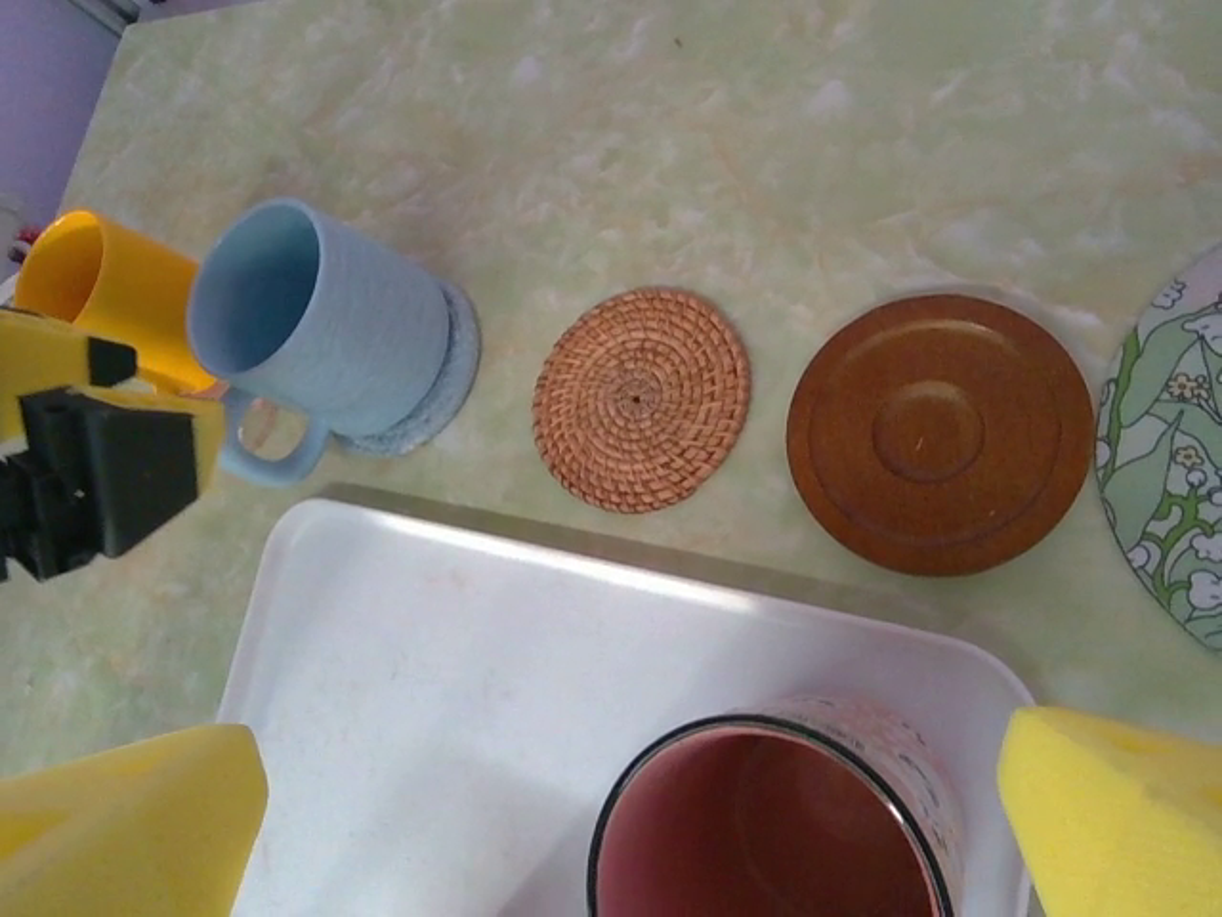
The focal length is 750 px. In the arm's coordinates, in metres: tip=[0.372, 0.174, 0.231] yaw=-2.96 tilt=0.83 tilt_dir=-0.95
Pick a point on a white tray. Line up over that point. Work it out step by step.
White tray: at (438, 650)
Going straight down, the gripper lands at: (803, 718)
Error right in the picture ≈ -0.199 m
Error up in the picture ≈ 0.027 m
Picture right, in the arm's axes = (cos(yaw), sin(yaw)) = (cos(-2.96), sin(-2.96)) = (-0.984, -0.181)
Picture up, in the arm's axes = (-sin(yaw), cos(yaw)) = (0.181, -0.984)
Move = error right × picture right + error up × picture up = -0.199 × (-0.984, -0.181) + 0.027 × (0.181, -0.984) = (0.201, 0.009) m
Goal = tip + move = (0.372, 0.174) + (0.201, 0.009) = (0.573, 0.183) m
Length of the move = √(0.201² + 0.009²) = 0.201 m
Lined up to begin with (within 0.02 m)? 0.201 ≥ 0.02, so no
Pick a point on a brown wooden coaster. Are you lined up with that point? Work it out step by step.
Brown wooden coaster: at (940, 428)
Going straight down, the gripper lands at: (803, 718)
Error right in the picture ≈ 0.038 m
Error up in the picture ≈ 0.102 m
Picture right, in the arm's axes = (cos(yaw), sin(yaw)) = (cos(-2.96), sin(-2.96)) = (-0.984, -0.181)
Picture up, in the arm's axes = (-sin(yaw), cos(yaw)) = (0.181, -0.984)
Move = error right × picture right + error up × picture up = 0.038 × (-0.984, -0.181) + 0.102 × (0.181, -0.984) = (-0.019, -0.107) m
Goal = tip + move = (0.372, 0.174) + (-0.019, -0.107) = (0.353, 0.067) m
Length of the move = √((-0.019)² + (-0.107)²) = 0.109 m
Lined up (within 0.02 m)? 0.109 ≥ 0.02, so no
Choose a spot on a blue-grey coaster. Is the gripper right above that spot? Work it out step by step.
Blue-grey coaster: at (451, 386)
Going straight down, the gripper lands at: (803, 718)
Error right in the picture ≈ -0.192 m
Error up in the picture ≈ 0.161 m
Picture right, in the arm's axes = (cos(yaw), sin(yaw)) = (cos(-2.96), sin(-2.96)) = (-0.984, -0.181)
Picture up, in the arm's axes = (-sin(yaw), cos(yaw)) = (0.181, -0.984)
Move = error right × picture right + error up × picture up = -0.192 × (-0.984, -0.181) + 0.161 × (0.181, -0.984) = (0.218, -0.124) m
Goal = tip + move = (0.372, 0.174) + (0.218, -0.124) = (0.590, 0.050) m
Length of the move = √(0.218² + (-0.124)²) = 0.251 m
Lined up (within 0.02 m)? 0.251 ≥ 0.02, so no
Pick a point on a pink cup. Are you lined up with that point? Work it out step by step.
Pink cup: at (774, 831)
Going straight down, the gripper lands at: (803, 718)
Error right in the picture ≈ -0.039 m
Error up in the picture ≈ -0.044 m
Picture right, in the arm's axes = (cos(yaw), sin(yaw)) = (cos(-2.96), sin(-2.96)) = (-0.984, -0.181)
Picture up, in the arm's axes = (-sin(yaw), cos(yaw)) = (0.181, -0.984)
Move = error right × picture right + error up × picture up = -0.039 × (-0.984, -0.181) + (-0.044) × (0.181, -0.984) = (0.030, 0.050) m
Goal = tip + move = (0.372, 0.174) + (0.030, 0.050) = (0.402, 0.224) m
Length of the move = √(0.030² + 0.050²) = 0.058 m
Lined up (within 0.02 m)? 0.058 ≥ 0.02, so no
